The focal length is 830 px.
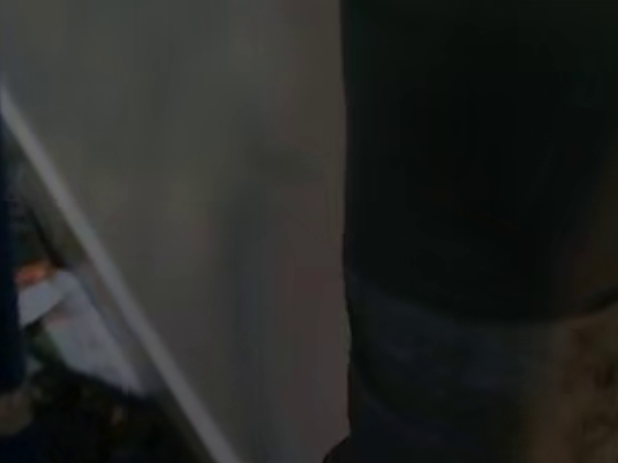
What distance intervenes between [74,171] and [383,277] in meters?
0.784

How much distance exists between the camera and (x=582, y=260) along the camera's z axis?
0.059 meters

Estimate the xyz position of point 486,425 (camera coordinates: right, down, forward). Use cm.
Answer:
(1.4, 1.6, 6.5)

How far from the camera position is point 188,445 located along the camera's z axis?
2.468ft

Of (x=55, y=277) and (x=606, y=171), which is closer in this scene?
(x=606, y=171)

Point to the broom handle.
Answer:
(521,175)

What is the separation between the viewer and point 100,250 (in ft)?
2.679

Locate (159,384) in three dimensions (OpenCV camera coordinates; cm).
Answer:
(-13.7, 14.4, 77.2)

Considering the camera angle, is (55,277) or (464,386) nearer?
(464,386)

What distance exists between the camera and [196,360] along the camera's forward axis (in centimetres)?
71.5

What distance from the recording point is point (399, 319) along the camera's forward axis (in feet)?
0.210

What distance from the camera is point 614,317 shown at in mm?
61

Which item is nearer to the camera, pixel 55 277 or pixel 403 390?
pixel 403 390

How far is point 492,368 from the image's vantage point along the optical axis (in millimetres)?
62

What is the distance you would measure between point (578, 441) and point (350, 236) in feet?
0.083

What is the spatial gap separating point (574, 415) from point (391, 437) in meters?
0.016

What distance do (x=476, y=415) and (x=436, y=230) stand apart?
1.6 centimetres

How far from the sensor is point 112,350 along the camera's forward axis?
80.7cm
